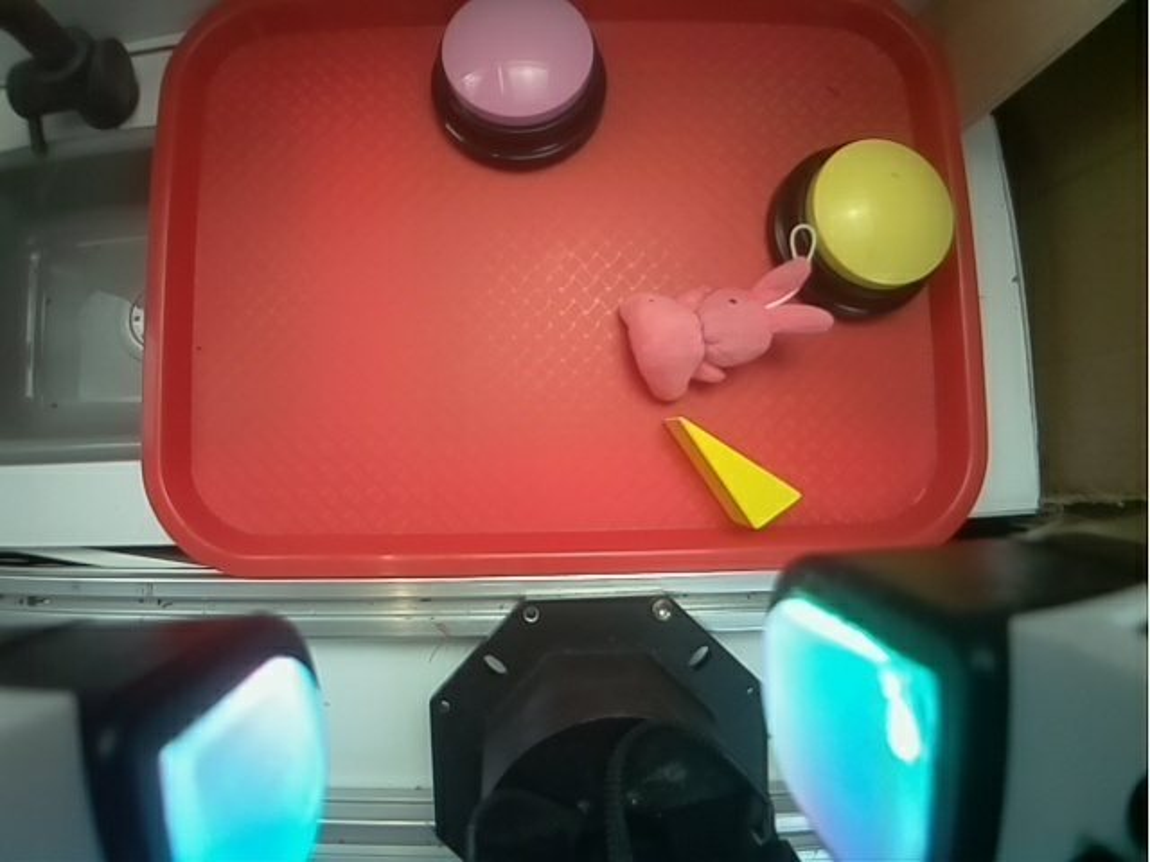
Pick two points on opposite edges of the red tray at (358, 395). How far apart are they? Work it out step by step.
True size ~ 41.7 cm
Edge pixels: (148, 289), (974, 289)
Size in pixels = 974 - 148 = 826 px
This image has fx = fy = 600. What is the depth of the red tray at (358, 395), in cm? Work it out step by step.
Distance from the camera = focal length * true size / size in pixels = 600 * 41.7 / 826 = 30.3 cm
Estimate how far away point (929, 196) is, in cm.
26.5
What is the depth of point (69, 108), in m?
0.283
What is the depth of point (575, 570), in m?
0.282
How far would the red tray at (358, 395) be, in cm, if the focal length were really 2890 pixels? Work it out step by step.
Distance from the camera = focal length * true size / size in pixels = 2890 * 41.7 / 826 = 145.9 cm
